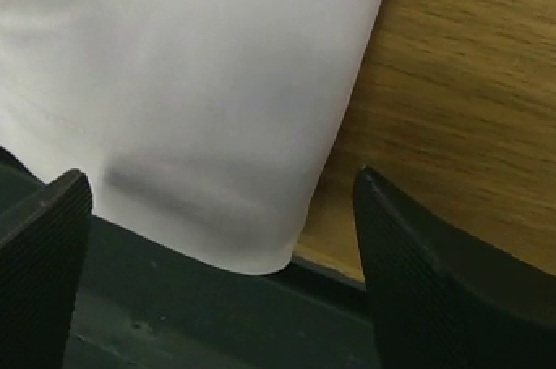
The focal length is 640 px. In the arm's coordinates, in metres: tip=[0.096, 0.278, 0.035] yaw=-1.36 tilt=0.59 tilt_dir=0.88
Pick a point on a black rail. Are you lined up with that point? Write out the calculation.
Black rail: at (208, 358)
Where the gripper would land: (251, 146)
Error right in the image ≈ -0.019 m
Error up in the image ≈ -0.088 m
Image right, in the arm's axes = (cos(yaw), sin(yaw)) = (cos(-1.36), sin(-1.36)) = (0.209, -0.978)
Image up, in the arm's axes = (-sin(yaw), cos(yaw)) = (0.978, 0.209)
Move = error right × image right + error up × image up = -0.019 × (0.209, -0.978) + (-0.088) × (0.978, 0.209) = (-0.090, 0.000) m
Target = tip + move = (0.096, 0.278) + (-0.090, 0.000) = (0.006, 0.278) m
Length of the move = √((-0.090)² + 0.000²) = 0.090 m
Lined up (within 0.02 m)? 0.090 ≥ 0.02, so no
